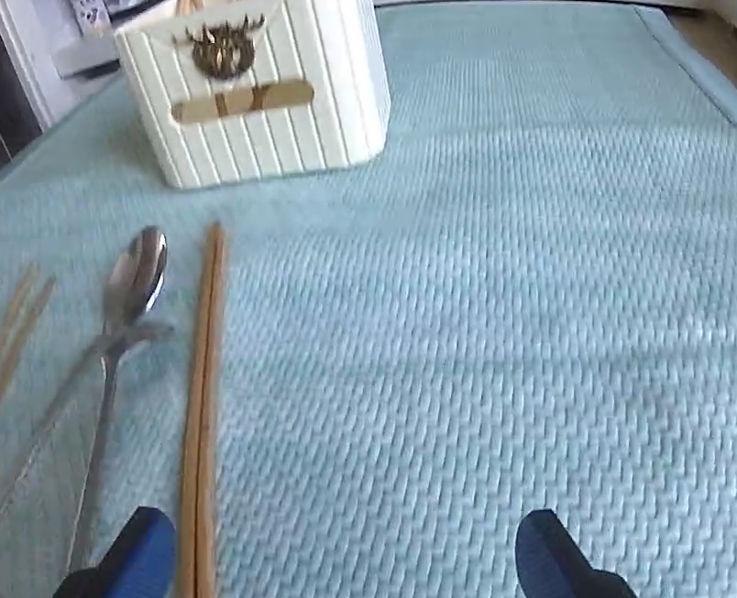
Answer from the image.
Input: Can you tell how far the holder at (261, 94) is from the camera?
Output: Roughly 327 mm
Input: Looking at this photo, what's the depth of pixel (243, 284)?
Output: Roughly 282 mm
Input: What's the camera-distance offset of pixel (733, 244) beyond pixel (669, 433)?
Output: Roughly 73 mm
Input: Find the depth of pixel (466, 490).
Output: Roughly 180 mm
